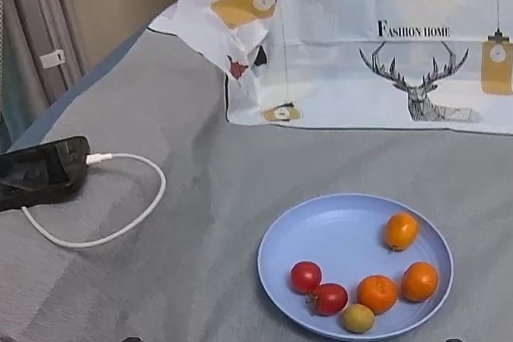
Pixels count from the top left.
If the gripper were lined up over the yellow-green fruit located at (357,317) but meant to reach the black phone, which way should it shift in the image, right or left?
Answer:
left
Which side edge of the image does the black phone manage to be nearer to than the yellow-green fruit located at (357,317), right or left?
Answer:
left
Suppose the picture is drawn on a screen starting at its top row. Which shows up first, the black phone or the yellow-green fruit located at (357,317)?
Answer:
the black phone
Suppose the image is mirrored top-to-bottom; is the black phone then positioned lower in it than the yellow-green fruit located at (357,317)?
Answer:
yes
